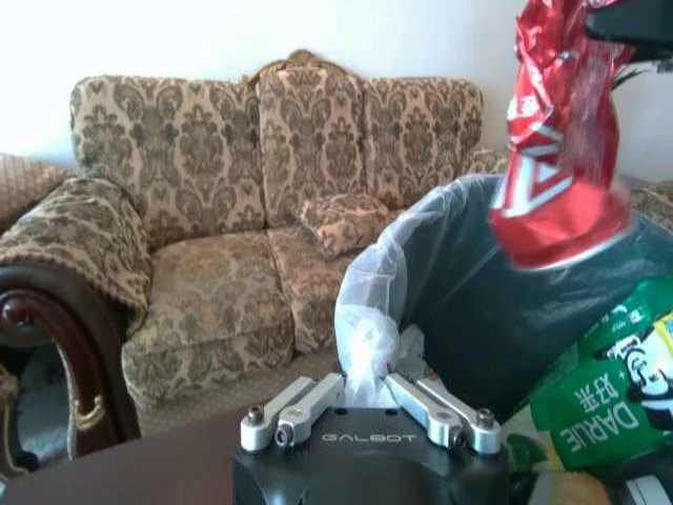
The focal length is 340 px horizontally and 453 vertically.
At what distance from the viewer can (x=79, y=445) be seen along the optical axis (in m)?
1.038

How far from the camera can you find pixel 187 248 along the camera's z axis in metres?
1.469

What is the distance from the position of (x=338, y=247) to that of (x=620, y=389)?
1.154m

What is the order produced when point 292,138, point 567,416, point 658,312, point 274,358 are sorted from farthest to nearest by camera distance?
1. point 292,138
2. point 274,358
3. point 567,416
4. point 658,312

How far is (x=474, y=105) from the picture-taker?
1.954 m

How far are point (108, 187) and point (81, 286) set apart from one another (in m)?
0.539

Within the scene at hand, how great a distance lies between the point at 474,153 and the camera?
1.978 m

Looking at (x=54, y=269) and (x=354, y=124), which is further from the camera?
(x=354, y=124)

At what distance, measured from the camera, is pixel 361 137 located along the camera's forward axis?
70.20 inches

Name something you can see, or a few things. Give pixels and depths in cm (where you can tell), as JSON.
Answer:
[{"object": "bin", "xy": [462, 285], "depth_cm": 28.1}, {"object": "green packet", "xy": [594, 395], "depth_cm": 24.1}, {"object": "red can", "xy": [552, 147]}]

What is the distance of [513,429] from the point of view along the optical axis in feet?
0.911

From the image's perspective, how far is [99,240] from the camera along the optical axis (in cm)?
111.0

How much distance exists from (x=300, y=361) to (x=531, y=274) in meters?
1.056

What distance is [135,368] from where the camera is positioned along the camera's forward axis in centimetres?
102.5

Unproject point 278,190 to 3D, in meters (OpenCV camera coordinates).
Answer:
(-0.306, -0.232, 1.663)

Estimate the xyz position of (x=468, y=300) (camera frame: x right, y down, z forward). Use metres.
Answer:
(0.107, 0.029, 0.284)

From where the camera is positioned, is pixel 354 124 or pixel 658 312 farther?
pixel 354 124

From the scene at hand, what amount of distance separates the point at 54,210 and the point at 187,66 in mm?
845
